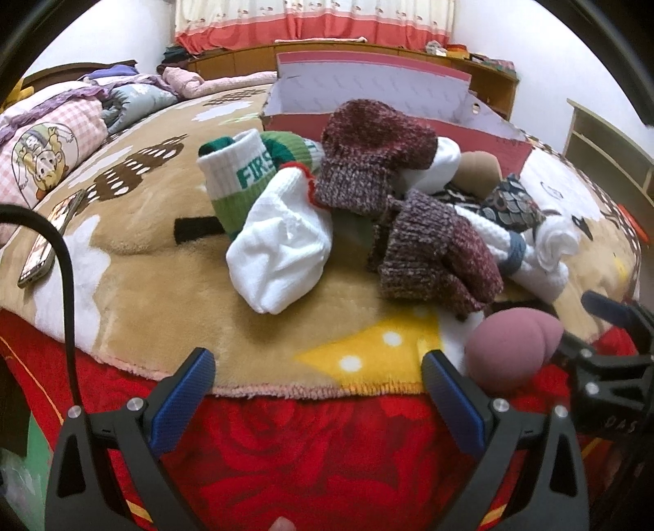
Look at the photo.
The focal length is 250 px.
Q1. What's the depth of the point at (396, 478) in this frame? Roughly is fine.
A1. ~8 centimetres

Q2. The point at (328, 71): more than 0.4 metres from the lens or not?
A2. No

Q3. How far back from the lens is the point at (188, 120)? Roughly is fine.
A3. ~47 centimetres

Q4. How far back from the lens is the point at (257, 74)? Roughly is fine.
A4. ~87 centimetres

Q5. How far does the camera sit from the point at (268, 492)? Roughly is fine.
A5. ~7 centimetres

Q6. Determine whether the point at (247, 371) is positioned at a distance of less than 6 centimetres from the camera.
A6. No

